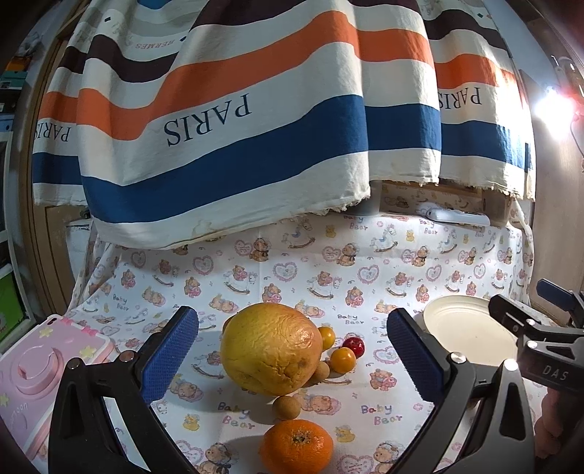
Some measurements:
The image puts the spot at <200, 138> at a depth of 253 mm.
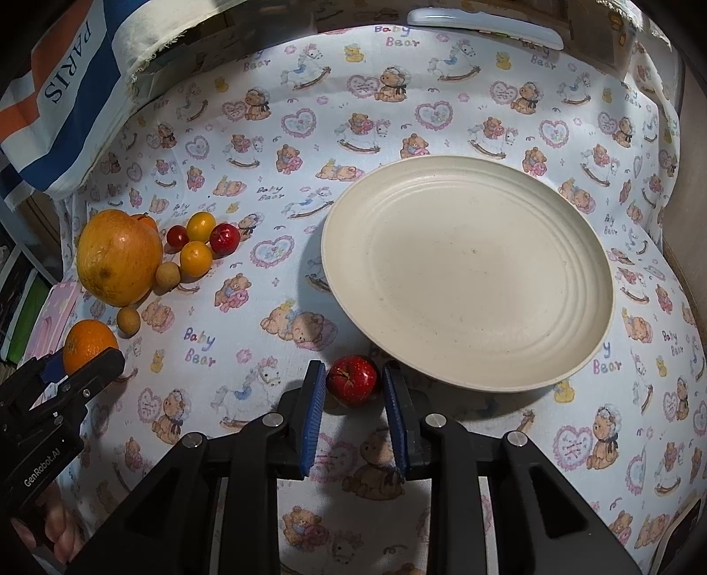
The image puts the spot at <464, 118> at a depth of 200 mm.
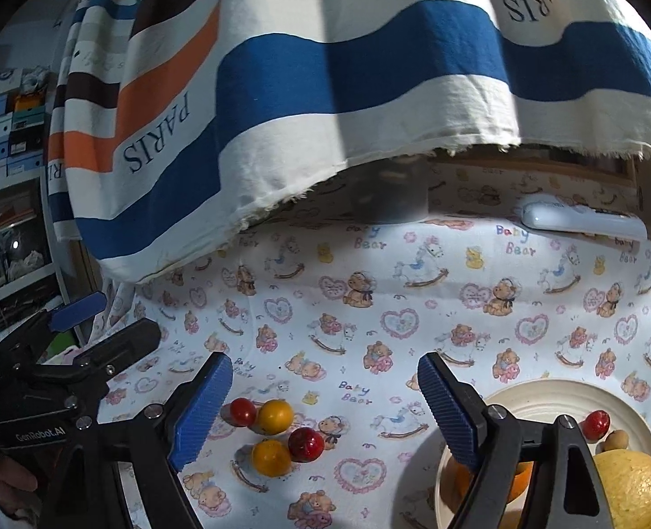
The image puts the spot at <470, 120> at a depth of 129 mm.
